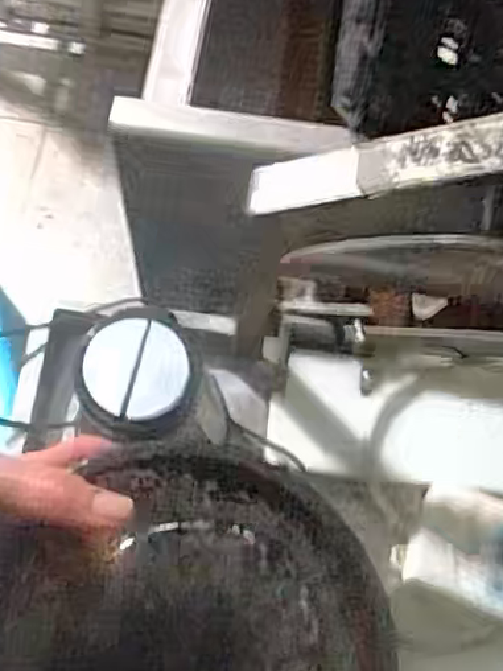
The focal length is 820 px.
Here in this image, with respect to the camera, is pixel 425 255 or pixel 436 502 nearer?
pixel 436 502

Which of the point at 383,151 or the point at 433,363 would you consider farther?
the point at 433,363

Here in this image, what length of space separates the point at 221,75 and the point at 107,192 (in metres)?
0.359

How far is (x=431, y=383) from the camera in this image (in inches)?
23.70

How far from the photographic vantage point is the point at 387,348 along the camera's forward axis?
0.608 m

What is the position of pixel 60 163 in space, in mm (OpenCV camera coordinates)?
(-338, -301, 1470)

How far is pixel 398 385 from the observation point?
0.599 metres

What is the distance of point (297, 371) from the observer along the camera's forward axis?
0.601 metres

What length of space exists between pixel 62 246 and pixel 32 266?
64mm

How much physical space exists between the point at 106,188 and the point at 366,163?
1.098 meters

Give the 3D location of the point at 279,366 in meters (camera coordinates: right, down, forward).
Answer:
(0.021, 0.024, 0.604)

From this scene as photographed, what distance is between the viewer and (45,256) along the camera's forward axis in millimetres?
1471

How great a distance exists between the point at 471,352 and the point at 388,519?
144mm

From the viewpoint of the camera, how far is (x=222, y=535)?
417 mm

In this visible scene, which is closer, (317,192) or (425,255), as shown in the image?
(317,192)

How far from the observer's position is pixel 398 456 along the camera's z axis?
22.88 inches

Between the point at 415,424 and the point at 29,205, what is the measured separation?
3.485ft

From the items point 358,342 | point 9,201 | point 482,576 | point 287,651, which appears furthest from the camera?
point 9,201

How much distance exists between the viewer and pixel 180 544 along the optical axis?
41.7 centimetres

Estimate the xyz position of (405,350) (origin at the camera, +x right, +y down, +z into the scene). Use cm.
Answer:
(11.5, 1.2, 60.7)

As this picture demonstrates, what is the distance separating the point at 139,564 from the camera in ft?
1.352

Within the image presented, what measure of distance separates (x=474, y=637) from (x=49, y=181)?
1171 millimetres

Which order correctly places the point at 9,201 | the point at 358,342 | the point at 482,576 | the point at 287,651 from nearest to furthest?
the point at 287,651
the point at 482,576
the point at 358,342
the point at 9,201
